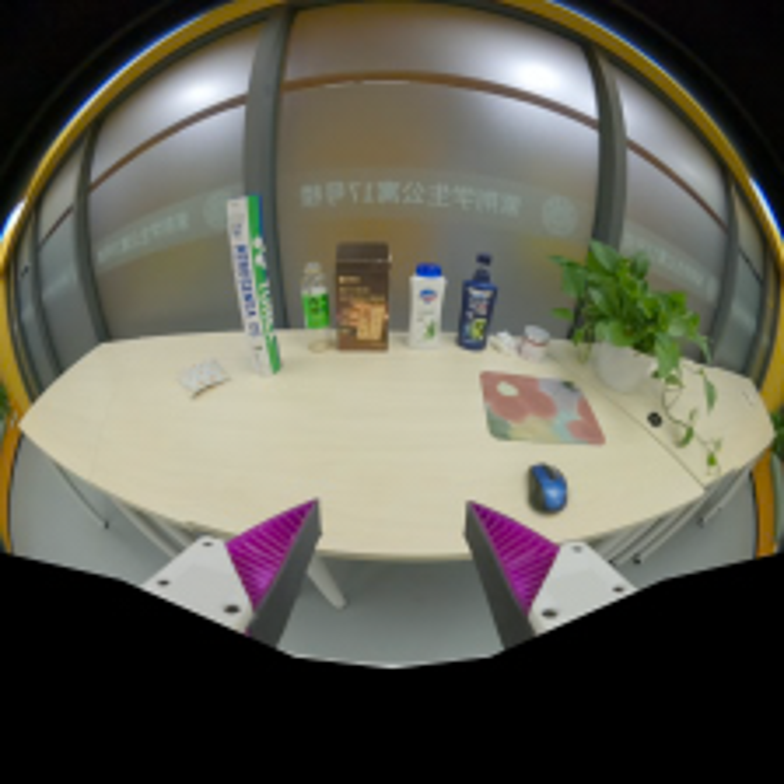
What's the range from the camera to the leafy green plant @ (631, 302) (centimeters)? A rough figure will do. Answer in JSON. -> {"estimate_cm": 51}
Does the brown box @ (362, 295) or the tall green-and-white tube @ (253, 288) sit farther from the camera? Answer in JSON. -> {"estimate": "brown box"}
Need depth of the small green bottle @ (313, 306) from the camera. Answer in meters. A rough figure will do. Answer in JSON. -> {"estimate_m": 0.65}
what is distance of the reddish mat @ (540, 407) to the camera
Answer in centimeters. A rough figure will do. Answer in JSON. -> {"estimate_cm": 57}
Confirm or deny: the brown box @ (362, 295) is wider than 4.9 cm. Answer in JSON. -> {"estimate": true}
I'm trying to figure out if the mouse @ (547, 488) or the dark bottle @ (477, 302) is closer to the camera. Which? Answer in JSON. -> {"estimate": "mouse"}
